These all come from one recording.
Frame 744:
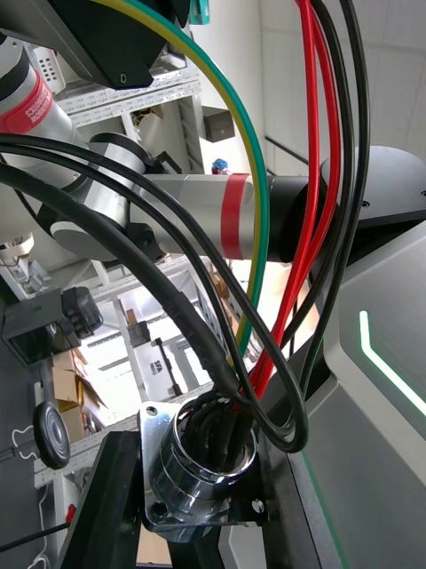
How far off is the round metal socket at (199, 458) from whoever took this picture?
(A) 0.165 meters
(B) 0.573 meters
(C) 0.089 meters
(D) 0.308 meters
C
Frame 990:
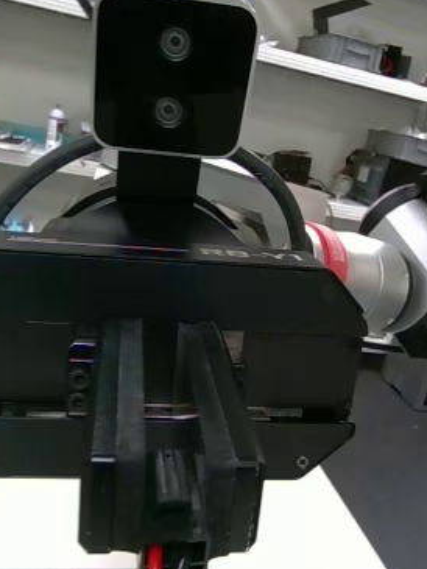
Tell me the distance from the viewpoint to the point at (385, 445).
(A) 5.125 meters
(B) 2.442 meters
B
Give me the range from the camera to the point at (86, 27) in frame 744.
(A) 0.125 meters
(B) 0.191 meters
A
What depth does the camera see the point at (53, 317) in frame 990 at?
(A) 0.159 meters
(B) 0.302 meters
A
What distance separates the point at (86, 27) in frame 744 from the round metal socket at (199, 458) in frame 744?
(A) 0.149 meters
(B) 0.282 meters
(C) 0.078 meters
A
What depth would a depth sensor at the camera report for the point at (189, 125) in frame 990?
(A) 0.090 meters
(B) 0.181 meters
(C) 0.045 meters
B
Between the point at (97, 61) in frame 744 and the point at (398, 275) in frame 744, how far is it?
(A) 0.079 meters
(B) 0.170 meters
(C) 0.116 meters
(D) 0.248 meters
B
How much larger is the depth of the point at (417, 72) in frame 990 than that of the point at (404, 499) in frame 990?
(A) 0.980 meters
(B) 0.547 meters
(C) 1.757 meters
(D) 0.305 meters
A
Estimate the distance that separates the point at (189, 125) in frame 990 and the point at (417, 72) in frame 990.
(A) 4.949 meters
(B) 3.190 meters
B
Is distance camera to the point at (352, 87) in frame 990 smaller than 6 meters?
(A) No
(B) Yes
B
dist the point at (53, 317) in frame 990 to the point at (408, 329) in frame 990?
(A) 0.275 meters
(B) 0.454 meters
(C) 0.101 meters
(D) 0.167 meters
A
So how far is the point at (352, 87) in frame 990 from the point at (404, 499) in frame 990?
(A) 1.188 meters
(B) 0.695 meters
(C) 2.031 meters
C
